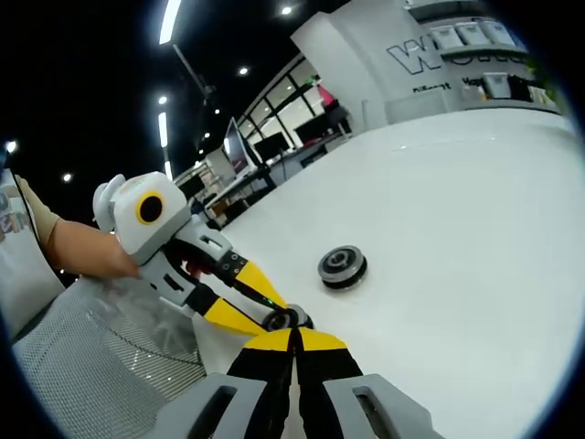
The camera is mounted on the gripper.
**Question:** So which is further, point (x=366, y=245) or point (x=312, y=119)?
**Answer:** Point (x=312, y=119).

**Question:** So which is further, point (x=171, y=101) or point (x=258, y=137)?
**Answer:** Point (x=258, y=137).

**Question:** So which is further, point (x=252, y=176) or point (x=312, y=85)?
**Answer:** Point (x=312, y=85).

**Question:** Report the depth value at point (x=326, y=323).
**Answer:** Approximately 0.5 feet.

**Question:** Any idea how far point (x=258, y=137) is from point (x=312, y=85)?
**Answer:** Approximately 6.6 feet.

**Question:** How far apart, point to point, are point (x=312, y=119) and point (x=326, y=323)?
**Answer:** Approximately 10.8 feet.

